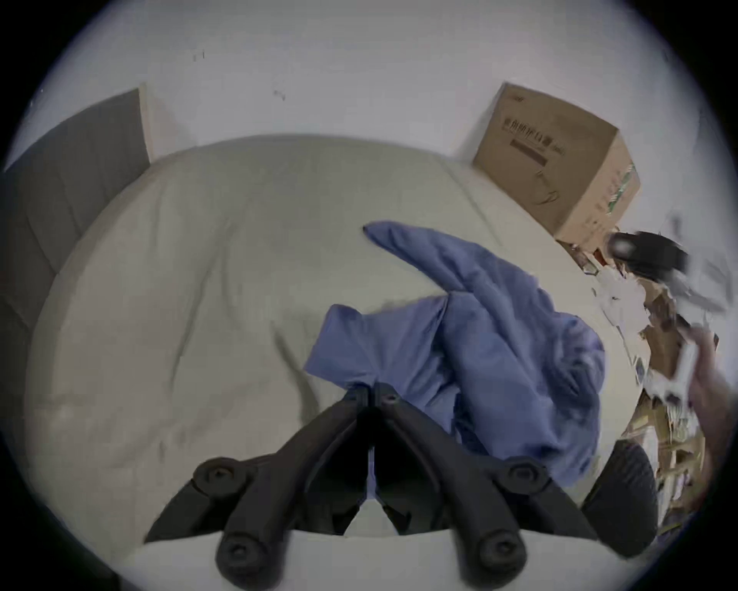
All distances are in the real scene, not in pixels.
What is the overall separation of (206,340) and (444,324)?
250mm

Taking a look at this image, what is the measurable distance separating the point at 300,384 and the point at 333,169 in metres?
0.48

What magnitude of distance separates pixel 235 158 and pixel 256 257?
1.513 feet

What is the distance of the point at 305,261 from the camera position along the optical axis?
0.855 feet

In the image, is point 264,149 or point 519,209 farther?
point 519,209

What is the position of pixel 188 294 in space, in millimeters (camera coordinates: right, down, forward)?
(-209, -2, 197)

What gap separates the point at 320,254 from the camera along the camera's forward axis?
27.3 centimetres

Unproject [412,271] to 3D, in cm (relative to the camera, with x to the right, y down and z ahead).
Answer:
(5.8, -3.4, 28.7)

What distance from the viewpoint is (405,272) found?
283 millimetres

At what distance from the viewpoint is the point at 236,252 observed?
24.9 cm

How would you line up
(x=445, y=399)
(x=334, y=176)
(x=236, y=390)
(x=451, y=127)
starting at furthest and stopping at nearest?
(x=451, y=127), (x=334, y=176), (x=445, y=399), (x=236, y=390)

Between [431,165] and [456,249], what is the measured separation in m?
0.54

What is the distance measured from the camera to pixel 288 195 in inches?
13.95

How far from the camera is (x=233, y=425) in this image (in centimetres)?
13.7

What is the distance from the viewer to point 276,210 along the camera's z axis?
318 mm

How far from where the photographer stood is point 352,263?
27.3 centimetres

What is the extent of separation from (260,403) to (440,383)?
166mm

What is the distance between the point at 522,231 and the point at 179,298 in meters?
0.74

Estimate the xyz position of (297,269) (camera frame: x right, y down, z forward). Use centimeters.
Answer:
(-8.5, -3.3, 25.0)

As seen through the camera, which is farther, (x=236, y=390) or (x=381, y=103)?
(x=381, y=103)

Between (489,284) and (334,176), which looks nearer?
(489,284)

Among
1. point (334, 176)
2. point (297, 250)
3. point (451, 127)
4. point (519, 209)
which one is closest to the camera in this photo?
point (297, 250)

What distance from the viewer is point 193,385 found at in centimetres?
14.5
